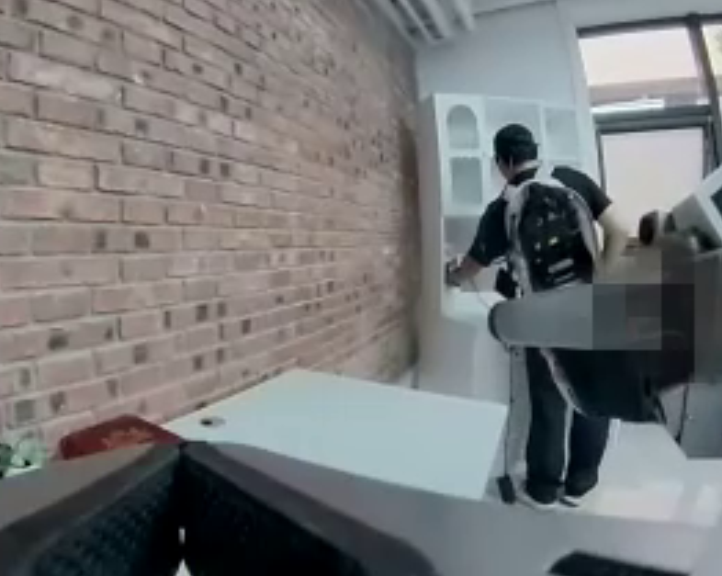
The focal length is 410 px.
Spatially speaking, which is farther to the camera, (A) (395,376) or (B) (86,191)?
(A) (395,376)

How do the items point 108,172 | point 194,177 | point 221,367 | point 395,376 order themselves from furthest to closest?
point 395,376
point 221,367
point 194,177
point 108,172

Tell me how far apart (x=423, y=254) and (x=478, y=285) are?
36.2cm

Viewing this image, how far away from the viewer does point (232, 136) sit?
3.266 feet

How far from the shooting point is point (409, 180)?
2.663 meters

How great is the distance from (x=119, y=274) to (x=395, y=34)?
2.585m

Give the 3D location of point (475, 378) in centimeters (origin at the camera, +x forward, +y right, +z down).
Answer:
(205.0, 53.5, 41.5)

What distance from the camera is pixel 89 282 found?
0.618 m

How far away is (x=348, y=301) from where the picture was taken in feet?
5.798

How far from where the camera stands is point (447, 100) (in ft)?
7.398

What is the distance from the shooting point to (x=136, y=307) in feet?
2.387

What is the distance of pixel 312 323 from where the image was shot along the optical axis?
1470 mm

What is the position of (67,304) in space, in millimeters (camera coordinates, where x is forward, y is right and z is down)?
(578, -481, 39)

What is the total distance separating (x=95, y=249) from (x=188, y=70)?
50.0 centimetres

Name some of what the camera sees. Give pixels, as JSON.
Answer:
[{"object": "person", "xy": [549, 232]}]

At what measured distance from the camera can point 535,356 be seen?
6.466 feet

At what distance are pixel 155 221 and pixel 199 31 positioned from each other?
511mm
